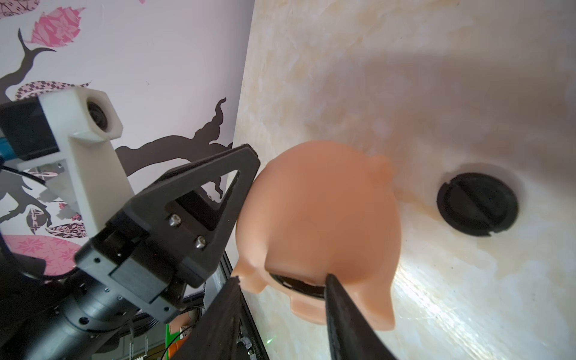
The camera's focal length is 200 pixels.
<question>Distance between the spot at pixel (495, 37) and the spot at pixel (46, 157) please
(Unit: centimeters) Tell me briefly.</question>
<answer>approx 26.7cm</answer>
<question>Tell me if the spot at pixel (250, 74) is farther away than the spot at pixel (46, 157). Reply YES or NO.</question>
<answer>YES</answer>
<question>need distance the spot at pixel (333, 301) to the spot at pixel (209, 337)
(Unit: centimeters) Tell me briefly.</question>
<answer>It comes to 4.7cm.</answer>
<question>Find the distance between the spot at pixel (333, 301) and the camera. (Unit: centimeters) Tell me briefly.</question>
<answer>8.1cm, roughly.</answer>
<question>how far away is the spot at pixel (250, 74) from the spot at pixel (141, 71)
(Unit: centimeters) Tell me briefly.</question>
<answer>Estimated: 19.3cm.</answer>
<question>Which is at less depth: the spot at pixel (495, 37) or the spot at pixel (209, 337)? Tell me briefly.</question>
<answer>The spot at pixel (209, 337) is nearer.</answer>
